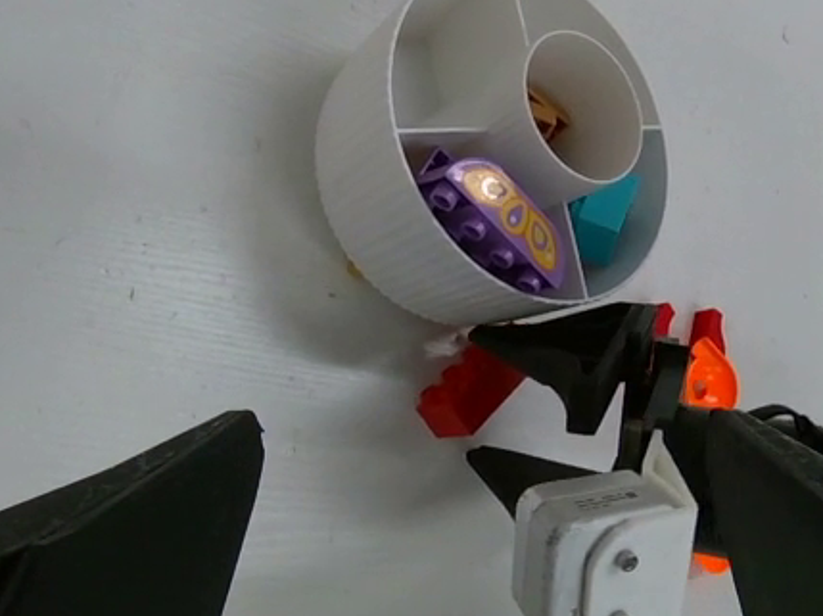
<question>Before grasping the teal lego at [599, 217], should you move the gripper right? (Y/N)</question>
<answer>Y</answer>
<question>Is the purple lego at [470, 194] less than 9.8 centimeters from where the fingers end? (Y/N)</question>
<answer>N</answer>
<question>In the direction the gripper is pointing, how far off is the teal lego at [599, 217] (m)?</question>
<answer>0.169</answer>
